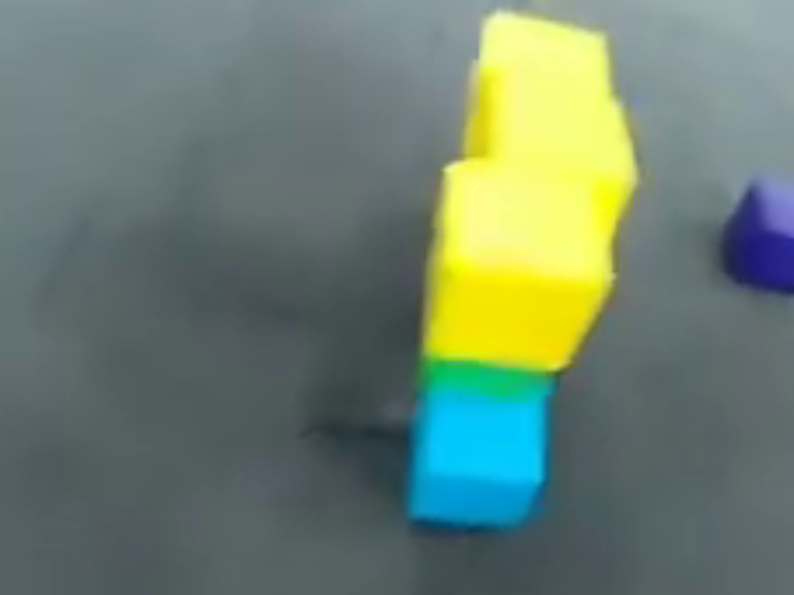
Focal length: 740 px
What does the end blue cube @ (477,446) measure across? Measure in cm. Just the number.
3.3
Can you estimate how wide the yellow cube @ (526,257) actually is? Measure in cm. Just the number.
3.5
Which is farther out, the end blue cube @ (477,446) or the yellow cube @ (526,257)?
end blue cube
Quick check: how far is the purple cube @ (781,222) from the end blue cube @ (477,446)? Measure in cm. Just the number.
15.8
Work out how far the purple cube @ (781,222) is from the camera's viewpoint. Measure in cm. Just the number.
23.2
